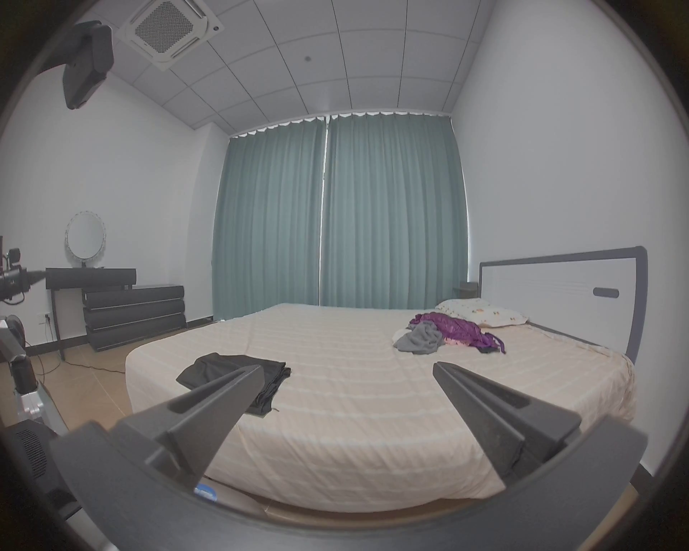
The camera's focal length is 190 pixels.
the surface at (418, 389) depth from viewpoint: 46 centimetres
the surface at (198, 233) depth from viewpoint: 204 centimetres
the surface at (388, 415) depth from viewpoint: 36 centimetres
